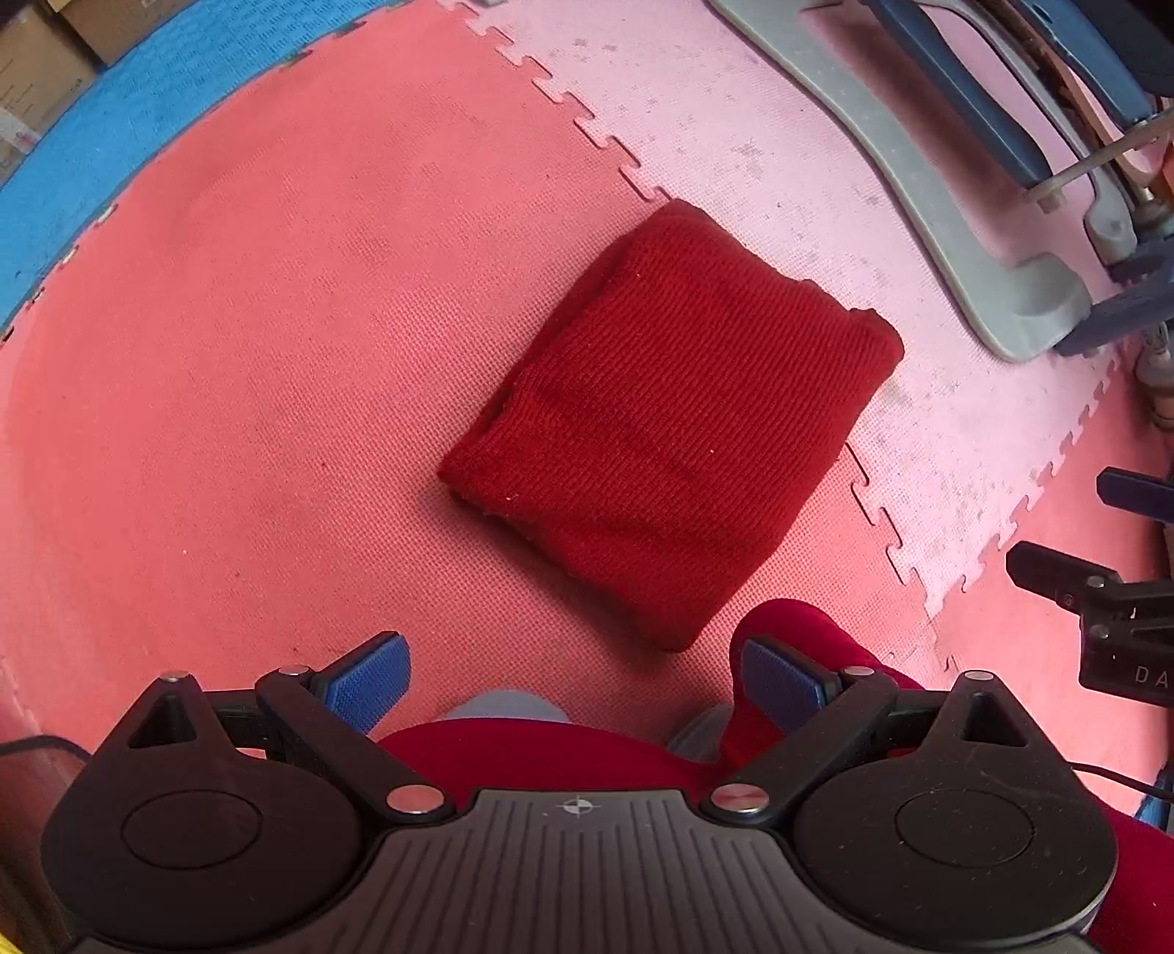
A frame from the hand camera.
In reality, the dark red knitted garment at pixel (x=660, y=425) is 26 centimetres wide.
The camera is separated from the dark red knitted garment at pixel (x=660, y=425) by 39 centimetres.
